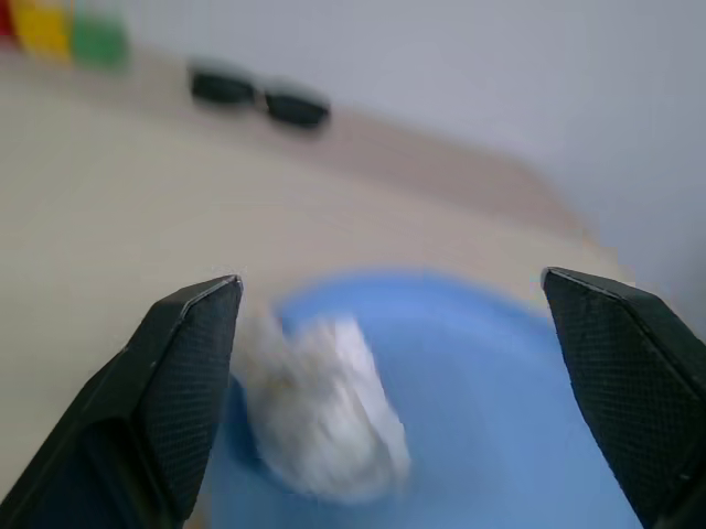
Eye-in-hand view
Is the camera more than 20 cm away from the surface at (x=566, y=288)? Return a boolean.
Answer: False
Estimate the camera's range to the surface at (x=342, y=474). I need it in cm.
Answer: 13.6
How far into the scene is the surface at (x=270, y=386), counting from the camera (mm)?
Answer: 146
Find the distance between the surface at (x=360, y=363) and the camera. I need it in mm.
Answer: 153
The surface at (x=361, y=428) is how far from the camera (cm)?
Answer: 14.0
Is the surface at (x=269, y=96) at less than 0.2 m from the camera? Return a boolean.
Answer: False
